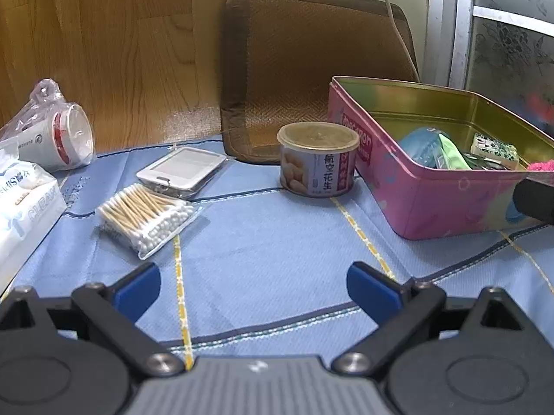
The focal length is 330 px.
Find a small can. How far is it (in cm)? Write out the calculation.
Position in the image: (319, 152)
Opposite edges: (280, 159), (355, 159)
Size in the image = 355 − 280 = 75 px
True size ≈ 7.5 cm
Distance from the camera = focal length × true size ÷ size in the image = 330 × 7.5 ÷ 75 = 33.0 cm
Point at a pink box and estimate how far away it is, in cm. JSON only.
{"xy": [423, 202], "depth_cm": 24.3}
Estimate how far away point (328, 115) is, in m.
0.491
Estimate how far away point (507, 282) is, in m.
0.208
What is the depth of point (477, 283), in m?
0.213
